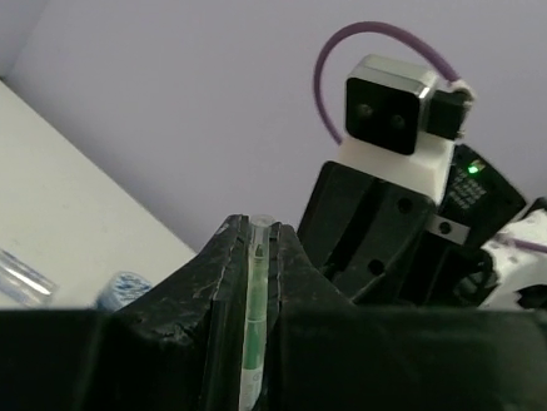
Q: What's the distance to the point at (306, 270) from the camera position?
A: Around 10.4 centimeters
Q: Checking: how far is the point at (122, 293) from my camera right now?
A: Around 53.2 centimeters
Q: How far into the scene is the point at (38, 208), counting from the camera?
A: Around 66.0 centimeters
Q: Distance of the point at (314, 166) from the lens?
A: Around 79.8 centimeters
